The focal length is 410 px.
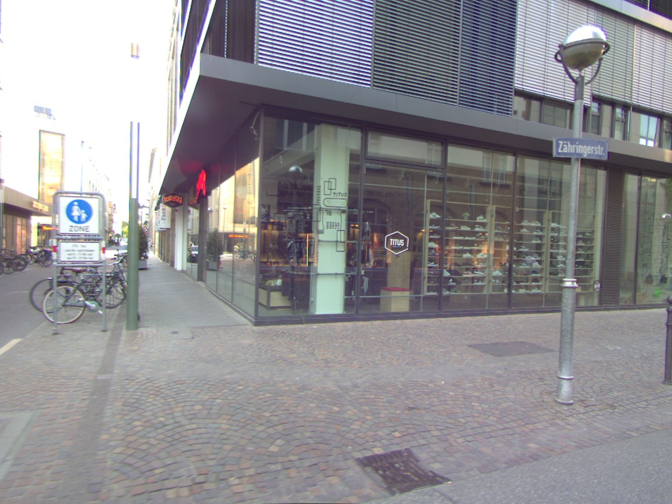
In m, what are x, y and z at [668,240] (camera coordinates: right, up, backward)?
(10.14, 0.33, -13.24)

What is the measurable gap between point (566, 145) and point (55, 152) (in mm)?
70613

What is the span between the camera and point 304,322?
7558 mm

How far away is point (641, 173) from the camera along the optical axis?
1285cm

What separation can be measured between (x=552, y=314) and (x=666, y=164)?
587 centimetres

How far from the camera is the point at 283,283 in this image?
869 centimetres

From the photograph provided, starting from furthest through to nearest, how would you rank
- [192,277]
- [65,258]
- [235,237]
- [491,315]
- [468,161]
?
[192,277] > [468,161] > [491,315] > [235,237] > [65,258]

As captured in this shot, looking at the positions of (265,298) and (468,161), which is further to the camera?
(468,161)

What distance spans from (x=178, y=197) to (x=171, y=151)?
7.82m

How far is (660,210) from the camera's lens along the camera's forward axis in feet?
44.0

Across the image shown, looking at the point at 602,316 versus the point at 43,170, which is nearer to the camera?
the point at 602,316

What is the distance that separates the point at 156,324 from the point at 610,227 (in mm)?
11765

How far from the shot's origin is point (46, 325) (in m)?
6.58

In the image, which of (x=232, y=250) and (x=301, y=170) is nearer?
(x=232, y=250)

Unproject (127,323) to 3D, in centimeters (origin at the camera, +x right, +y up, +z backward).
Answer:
(-340, -111, -655)

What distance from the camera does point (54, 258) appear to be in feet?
20.3

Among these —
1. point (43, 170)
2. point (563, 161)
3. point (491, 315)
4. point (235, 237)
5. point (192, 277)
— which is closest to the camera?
point (563, 161)

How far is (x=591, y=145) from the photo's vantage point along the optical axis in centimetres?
446

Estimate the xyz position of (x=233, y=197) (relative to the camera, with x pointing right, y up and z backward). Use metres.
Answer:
(-2.26, 1.15, -8.96)

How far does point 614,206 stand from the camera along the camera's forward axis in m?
11.8

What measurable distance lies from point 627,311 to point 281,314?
9140mm

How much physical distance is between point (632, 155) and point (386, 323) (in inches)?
323

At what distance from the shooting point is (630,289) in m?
12.1
